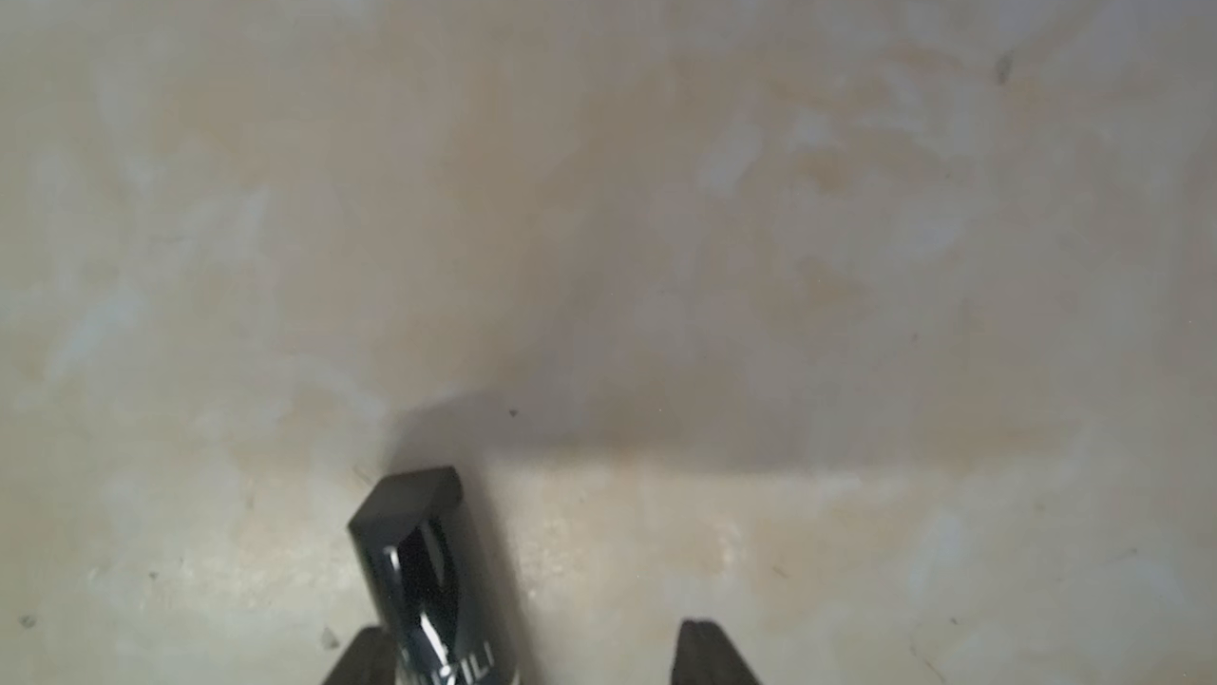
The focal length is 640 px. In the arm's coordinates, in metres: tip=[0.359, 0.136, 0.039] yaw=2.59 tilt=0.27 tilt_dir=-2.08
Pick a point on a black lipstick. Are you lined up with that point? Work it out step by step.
Black lipstick: at (450, 639)
Where the gripper would land: (540, 537)
Offset right in the image ≈ -0.015 m
Offset up in the image ≈ -0.007 m
Image right, in the arm's axes = (cos(yaw), sin(yaw)) = (cos(2.59), sin(2.59)) = (-0.852, 0.524)
Image up, in the arm's axes = (-sin(yaw), cos(yaw)) = (-0.524, -0.852)
Move = offset right × image right + offset up × image up = -0.015 × (-0.852, 0.524) + (-0.007) × (-0.524, -0.852) = (0.016, -0.002) m
Target = tip + move = (0.359, 0.136) + (0.016, -0.002) = (0.375, 0.134) m
Distance to move = √(0.016² + (-0.002)²) = 0.016 m
Lined up (within 0.02 m)? 0.016 < 0.02, so yes
